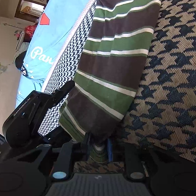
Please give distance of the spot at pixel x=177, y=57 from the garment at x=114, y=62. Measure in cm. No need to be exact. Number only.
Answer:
8
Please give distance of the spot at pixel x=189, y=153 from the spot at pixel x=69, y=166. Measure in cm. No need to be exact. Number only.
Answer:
10
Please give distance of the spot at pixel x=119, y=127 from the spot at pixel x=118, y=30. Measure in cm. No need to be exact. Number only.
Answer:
14
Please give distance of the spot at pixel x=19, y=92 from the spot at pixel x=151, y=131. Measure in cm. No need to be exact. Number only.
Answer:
90
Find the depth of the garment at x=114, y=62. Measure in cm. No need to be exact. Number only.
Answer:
17
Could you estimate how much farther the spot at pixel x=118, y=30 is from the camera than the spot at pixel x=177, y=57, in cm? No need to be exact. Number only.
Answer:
8
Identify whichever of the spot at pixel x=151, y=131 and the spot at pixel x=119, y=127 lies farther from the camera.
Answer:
spot at pixel x=119, y=127
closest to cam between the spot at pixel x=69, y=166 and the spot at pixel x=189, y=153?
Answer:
spot at pixel x=69, y=166
